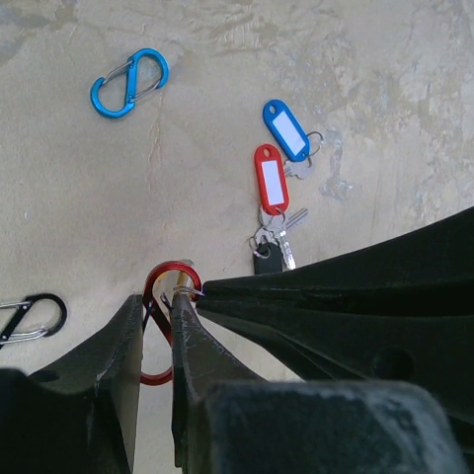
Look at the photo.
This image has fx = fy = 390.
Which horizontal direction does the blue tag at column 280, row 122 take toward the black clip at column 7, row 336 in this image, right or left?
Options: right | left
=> left
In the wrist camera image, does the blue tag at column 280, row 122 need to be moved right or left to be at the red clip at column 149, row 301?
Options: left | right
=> left
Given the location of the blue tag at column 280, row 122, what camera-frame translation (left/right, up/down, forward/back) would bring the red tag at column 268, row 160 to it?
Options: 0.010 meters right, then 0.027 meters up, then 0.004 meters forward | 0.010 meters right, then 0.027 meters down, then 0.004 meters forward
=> 0.010 meters right, then 0.027 meters up, then 0.004 meters forward
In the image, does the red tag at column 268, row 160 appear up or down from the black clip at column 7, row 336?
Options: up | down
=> up
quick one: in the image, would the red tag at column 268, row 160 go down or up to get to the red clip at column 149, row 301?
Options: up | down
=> down
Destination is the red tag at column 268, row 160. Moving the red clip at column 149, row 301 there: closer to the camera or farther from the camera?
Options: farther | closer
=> farther
